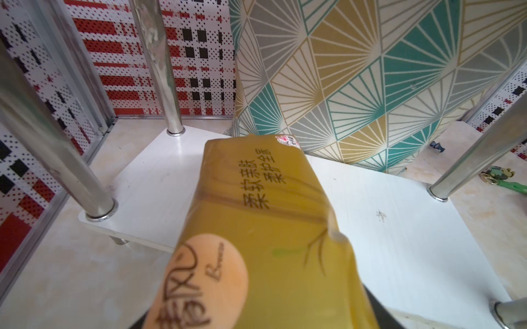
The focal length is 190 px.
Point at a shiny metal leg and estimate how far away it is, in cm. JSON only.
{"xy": [149, 15], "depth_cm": 21.9}
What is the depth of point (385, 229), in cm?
25.0
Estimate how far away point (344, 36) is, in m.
0.20
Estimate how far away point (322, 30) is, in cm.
20.0
